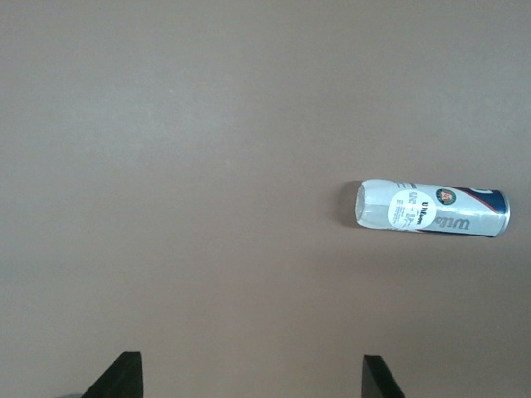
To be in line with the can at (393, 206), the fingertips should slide 18cm to the right.
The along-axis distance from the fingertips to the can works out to 38cm.
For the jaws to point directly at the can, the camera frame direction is up.
